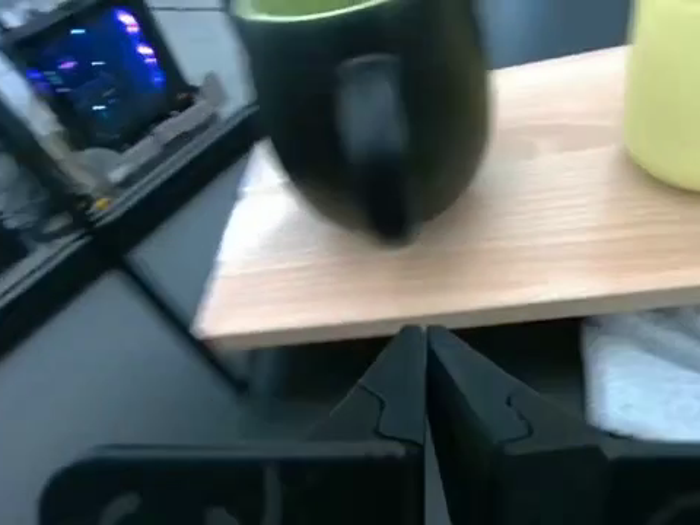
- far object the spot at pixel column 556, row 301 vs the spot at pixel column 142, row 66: the spot at pixel column 142, row 66
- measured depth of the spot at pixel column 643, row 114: 201 millimeters
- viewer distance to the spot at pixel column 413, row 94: 171 millimeters
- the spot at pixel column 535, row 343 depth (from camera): 216 millimeters
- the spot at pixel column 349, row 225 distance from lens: 209 millimeters
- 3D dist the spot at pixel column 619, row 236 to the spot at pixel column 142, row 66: 2499 millimeters
